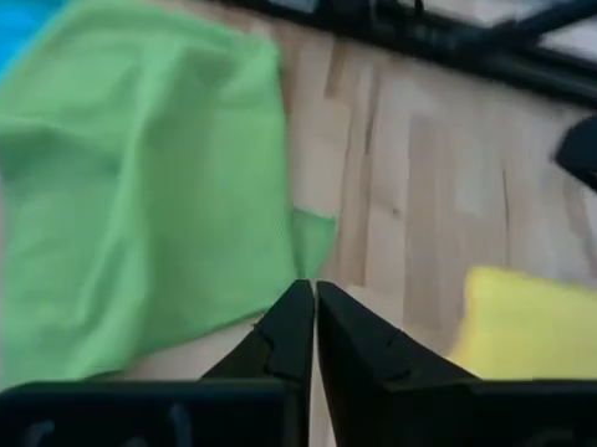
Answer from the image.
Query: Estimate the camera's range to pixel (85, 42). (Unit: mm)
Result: That's 343 millimeters.
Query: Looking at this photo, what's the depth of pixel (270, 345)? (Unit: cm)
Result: Approximately 6.8 centimeters.
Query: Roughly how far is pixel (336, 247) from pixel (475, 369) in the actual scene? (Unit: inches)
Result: It comes to 5.0 inches.
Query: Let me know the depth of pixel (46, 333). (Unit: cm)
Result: Roughly 22.6 centimeters from the viewpoint.
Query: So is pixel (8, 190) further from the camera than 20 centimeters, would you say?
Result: Yes
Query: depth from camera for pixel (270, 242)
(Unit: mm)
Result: 284 millimeters from the camera.
